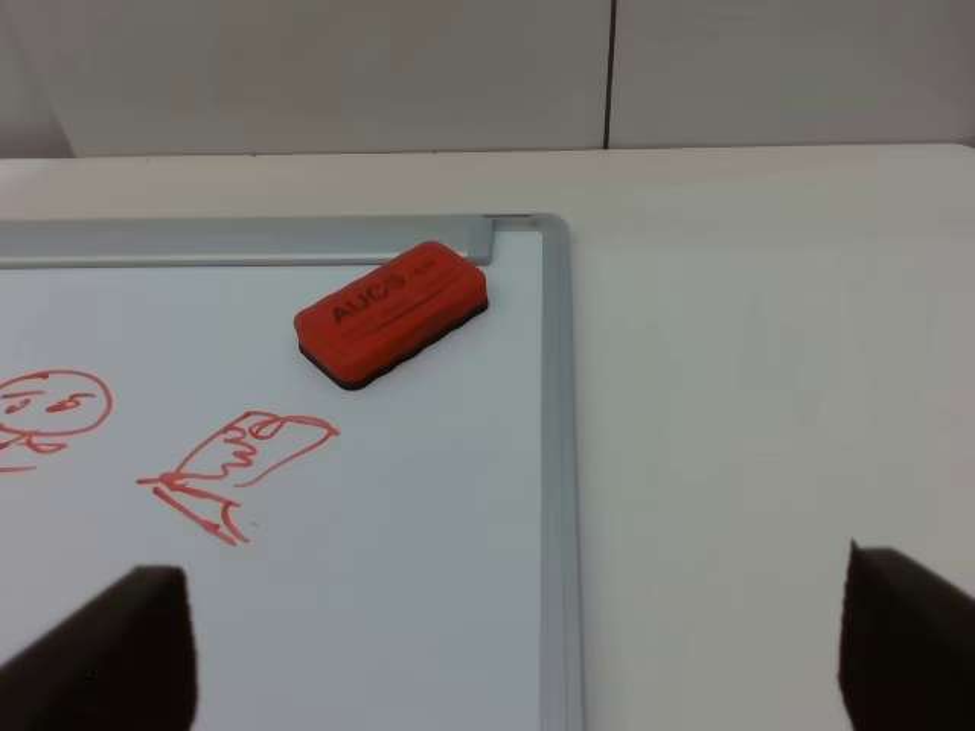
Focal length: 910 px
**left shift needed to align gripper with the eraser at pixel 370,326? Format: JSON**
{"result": true}

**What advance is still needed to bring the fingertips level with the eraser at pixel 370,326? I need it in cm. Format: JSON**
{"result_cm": 39.4}

